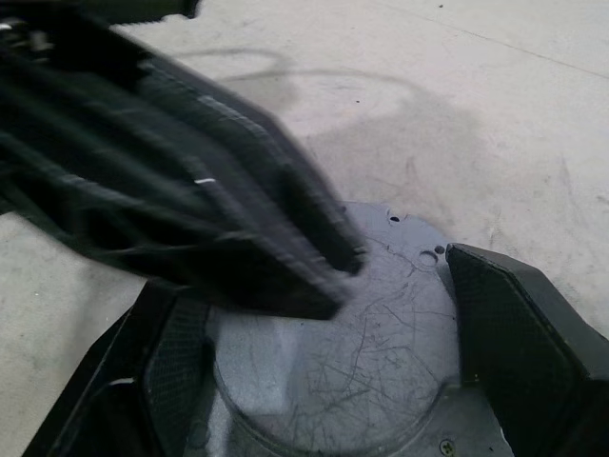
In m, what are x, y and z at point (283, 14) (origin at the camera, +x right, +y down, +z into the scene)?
(-0.012, -0.155, 0.269)

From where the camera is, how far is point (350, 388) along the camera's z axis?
0.080 meters

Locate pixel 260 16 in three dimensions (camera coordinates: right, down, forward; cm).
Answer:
(-2.9, -15.3, 26.9)

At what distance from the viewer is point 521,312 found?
0.069 m

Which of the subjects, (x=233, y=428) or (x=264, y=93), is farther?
(x=264, y=93)

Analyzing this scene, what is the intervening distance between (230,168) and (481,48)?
0.806 ft

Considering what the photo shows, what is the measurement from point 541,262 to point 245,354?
0.396ft

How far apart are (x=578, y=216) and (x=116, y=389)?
178 mm

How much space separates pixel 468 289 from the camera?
0.090 metres

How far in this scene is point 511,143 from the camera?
0.185 m

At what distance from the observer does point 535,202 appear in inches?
6.35

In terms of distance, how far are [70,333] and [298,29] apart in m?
0.229

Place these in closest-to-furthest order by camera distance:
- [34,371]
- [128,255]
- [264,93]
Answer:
1. [128,255]
2. [34,371]
3. [264,93]

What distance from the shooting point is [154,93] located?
0.214ft

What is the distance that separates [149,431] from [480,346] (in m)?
0.069

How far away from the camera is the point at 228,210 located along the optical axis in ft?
0.188

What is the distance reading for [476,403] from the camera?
0.081 m

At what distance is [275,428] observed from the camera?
76mm

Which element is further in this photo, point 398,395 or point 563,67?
point 563,67

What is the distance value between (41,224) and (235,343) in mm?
48

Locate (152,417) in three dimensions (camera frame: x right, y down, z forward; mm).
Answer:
(-24, 31, 60)

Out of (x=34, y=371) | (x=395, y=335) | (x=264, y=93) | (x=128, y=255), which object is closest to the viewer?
(x=128, y=255)
